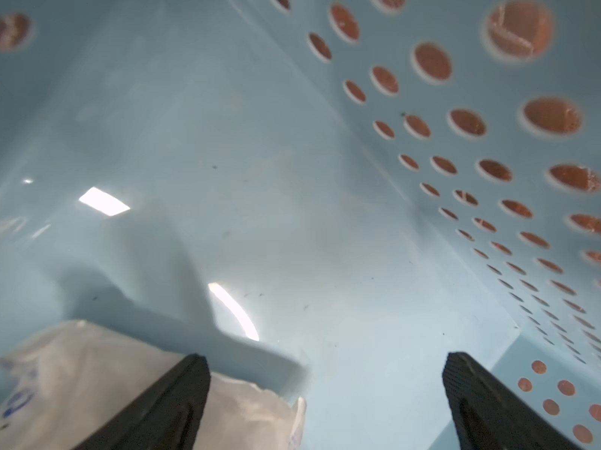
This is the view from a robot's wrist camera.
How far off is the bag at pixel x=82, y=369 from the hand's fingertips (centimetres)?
8.6 cm
